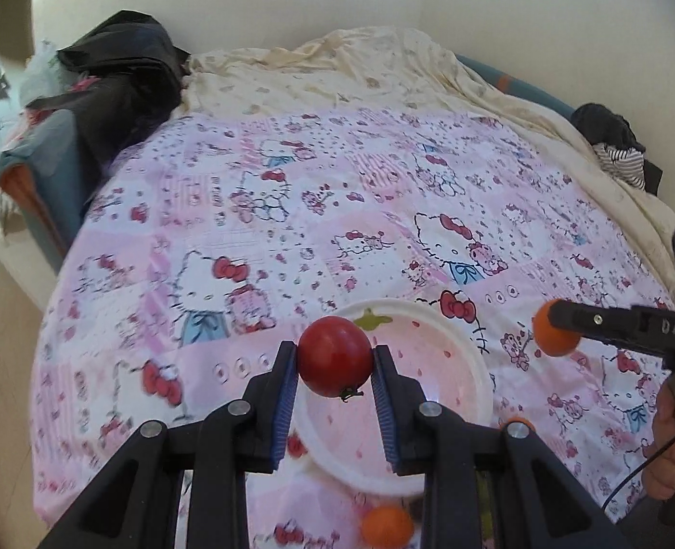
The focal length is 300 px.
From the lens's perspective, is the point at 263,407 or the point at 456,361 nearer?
the point at 263,407

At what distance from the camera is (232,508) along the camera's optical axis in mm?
43

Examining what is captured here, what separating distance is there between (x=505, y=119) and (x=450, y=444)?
1.079 metres

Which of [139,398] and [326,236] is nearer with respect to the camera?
[139,398]

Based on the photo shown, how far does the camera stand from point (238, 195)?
16.46 inches

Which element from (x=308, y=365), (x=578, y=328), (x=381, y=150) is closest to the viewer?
(x=308, y=365)

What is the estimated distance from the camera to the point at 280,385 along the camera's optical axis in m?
0.089

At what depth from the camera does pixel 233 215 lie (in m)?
0.387

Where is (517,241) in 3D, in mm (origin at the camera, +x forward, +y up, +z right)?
(413, 53, 289)

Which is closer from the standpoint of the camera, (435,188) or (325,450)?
(325,450)

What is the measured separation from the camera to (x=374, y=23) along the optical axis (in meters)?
1.101

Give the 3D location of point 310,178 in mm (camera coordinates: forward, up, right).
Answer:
(471, 158, -44)

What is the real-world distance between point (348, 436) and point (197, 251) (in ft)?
0.891

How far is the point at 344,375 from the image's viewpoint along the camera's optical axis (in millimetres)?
107

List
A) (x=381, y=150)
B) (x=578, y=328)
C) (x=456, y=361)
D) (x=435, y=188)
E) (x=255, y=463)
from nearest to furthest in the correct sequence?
(x=255, y=463) → (x=578, y=328) → (x=456, y=361) → (x=435, y=188) → (x=381, y=150)

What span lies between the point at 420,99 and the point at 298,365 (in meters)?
1.105

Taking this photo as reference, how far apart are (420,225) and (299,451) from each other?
1.097ft

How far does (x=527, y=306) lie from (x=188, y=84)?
118.2 centimetres

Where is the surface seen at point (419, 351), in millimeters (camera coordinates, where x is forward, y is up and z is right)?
(303, -83, 88)

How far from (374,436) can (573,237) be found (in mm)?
527

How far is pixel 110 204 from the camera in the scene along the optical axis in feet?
0.993

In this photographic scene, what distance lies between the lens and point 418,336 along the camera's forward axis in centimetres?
30.9

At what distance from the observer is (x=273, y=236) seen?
1.231ft
